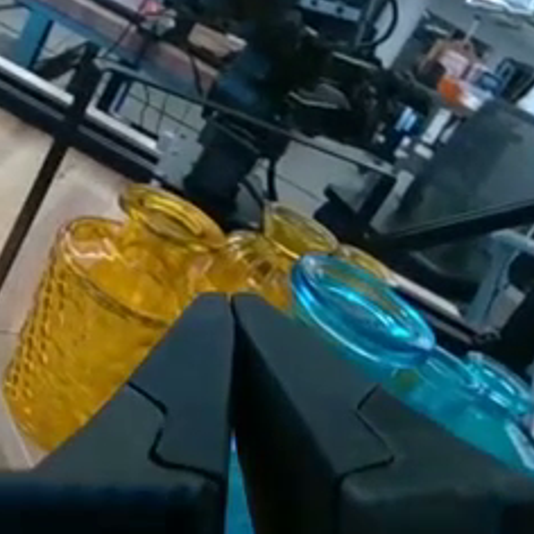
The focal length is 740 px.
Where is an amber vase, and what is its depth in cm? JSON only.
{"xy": [123, 281], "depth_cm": 26.7}
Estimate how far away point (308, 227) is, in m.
0.329
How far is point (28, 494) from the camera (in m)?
0.034
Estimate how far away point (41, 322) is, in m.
0.283
